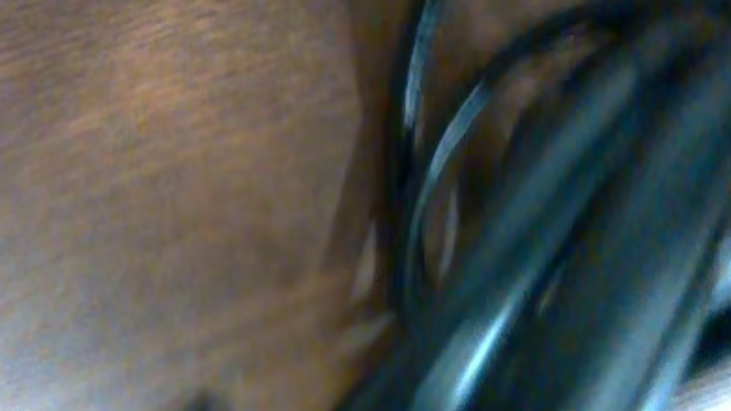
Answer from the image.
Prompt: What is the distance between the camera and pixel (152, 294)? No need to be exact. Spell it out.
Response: Twelve centimetres.

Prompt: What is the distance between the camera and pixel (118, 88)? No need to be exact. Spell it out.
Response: Eleven centimetres.

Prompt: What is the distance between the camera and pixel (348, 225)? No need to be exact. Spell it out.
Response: Twelve centimetres.

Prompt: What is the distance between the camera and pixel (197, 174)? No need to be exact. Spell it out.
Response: Eleven centimetres.

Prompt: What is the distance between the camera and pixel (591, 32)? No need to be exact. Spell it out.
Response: Twelve centimetres.

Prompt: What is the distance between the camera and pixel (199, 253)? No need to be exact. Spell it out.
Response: Twelve centimetres.

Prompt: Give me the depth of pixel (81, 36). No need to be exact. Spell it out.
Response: Eleven centimetres.

